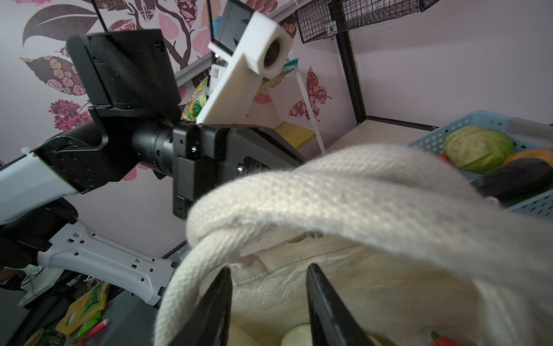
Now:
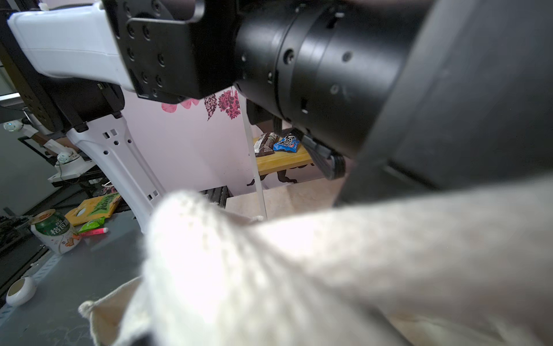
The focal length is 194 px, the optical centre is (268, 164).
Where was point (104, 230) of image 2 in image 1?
[105, 322]
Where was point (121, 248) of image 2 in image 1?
[130, 330]
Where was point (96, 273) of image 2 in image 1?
out of view
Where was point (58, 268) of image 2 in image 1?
out of view
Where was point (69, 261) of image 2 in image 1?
out of view
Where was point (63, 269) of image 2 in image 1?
out of view
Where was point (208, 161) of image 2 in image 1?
hidden
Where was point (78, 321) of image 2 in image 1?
out of view
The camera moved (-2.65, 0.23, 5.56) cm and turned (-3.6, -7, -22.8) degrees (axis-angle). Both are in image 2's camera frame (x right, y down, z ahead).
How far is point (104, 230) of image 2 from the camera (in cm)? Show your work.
Match in image 1: (105, 322)
Lens distortion: small, but non-square pixels can throw off triangulation
Estimated depth ≈ 60.1 cm
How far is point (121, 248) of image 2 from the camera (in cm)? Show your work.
Match in image 1: (130, 330)
Lens distortion: small, but non-square pixels can throw off triangulation
Estimated depth ≈ 53.5 cm
